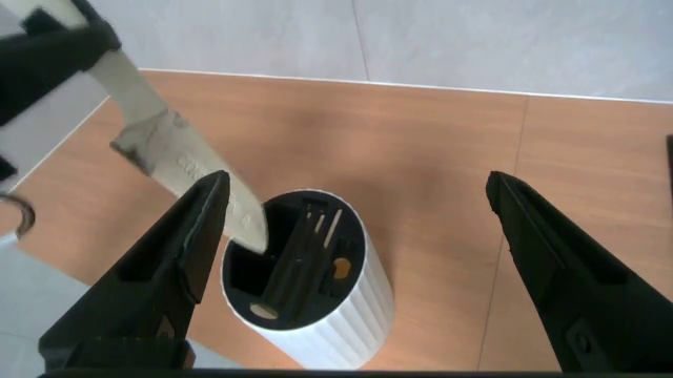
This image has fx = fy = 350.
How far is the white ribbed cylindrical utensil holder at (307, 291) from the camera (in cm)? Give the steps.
True size ≈ 13.5 cm
Opposite edges: (266, 338), (365, 228)
Size in the image = √((365 − 266)² + (338 − 228)²) = 148 px
Depth = focal length × true size / size in the image = 350 × 13.5 / 148 = 31.9 cm
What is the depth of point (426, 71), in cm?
70.1
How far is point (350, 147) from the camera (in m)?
0.713
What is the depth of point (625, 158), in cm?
56.3
